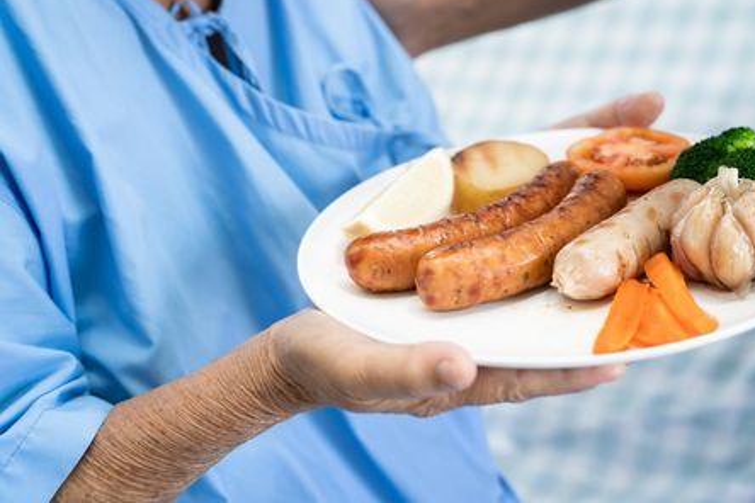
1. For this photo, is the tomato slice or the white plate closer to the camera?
The white plate
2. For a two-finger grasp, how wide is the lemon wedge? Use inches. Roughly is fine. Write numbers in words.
One inch
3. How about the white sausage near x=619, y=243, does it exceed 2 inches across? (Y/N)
N
